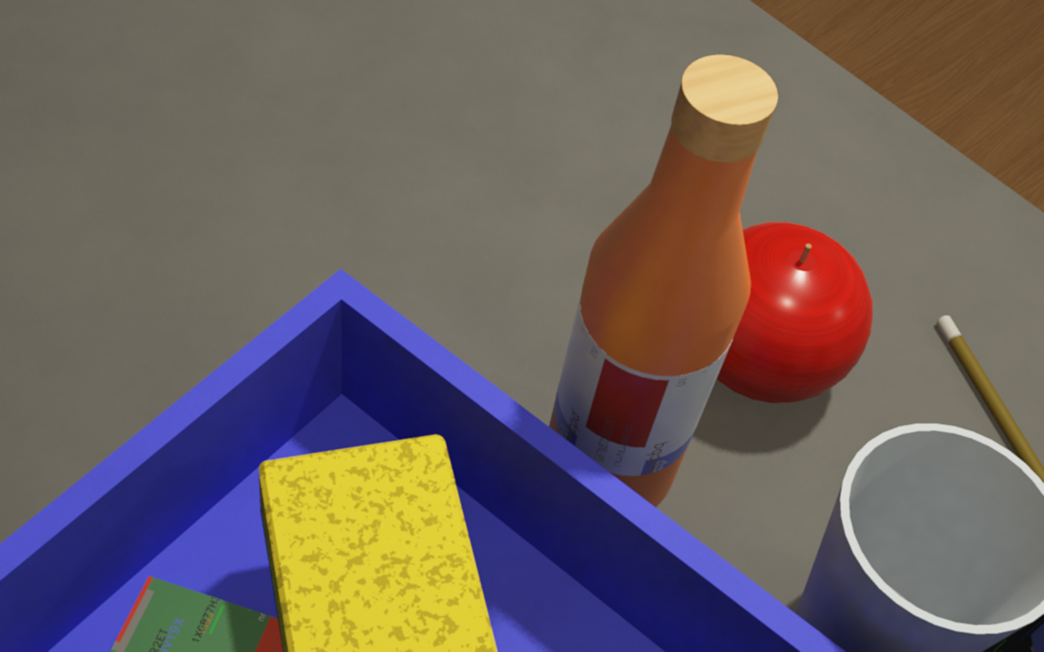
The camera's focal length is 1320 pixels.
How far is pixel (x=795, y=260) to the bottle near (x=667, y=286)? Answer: ~5.5 inches
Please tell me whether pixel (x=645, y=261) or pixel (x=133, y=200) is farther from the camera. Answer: pixel (x=133, y=200)
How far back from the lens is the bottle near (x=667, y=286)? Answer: ~17.9 inches
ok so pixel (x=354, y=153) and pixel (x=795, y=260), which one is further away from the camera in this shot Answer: pixel (x=354, y=153)
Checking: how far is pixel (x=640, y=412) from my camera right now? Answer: ~19.9 inches
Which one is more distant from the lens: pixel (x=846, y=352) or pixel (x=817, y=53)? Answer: pixel (x=817, y=53)
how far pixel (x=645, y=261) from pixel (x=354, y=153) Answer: ~10.8 inches
